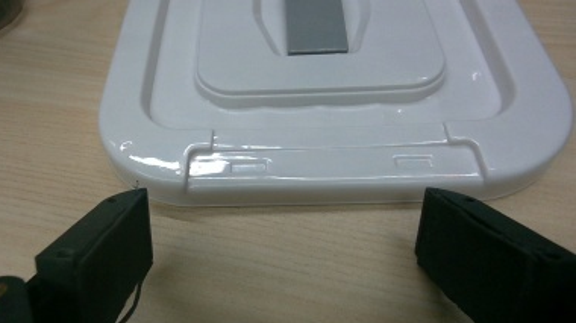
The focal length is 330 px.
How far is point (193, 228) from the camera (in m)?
0.11
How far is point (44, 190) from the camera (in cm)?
12.3
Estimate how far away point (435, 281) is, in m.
0.09
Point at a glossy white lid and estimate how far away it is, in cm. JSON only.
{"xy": [241, 125], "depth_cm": 12.3}
